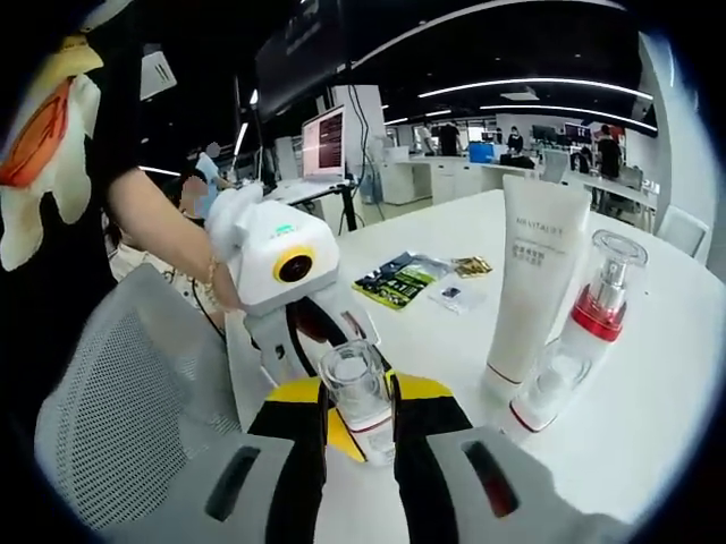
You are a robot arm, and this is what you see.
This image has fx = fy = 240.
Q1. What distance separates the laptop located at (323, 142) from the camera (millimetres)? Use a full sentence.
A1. From where the picture was taken, the laptop located at (323, 142) is about 702 millimetres away.

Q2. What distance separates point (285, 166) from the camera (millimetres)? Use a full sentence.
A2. From where the picture was taken, point (285, 166) is about 4801 millimetres away.

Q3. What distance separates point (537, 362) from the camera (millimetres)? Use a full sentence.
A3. From where the picture was taken, point (537, 362) is about 85 millimetres away.

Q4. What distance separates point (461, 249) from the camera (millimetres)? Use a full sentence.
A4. From where the picture was taken, point (461, 249) is about 465 millimetres away.

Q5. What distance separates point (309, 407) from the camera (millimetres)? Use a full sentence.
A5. From where the picture was taken, point (309, 407) is about 79 millimetres away.

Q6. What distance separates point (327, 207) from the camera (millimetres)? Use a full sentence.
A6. From where the picture was taken, point (327, 207) is about 2073 millimetres away.

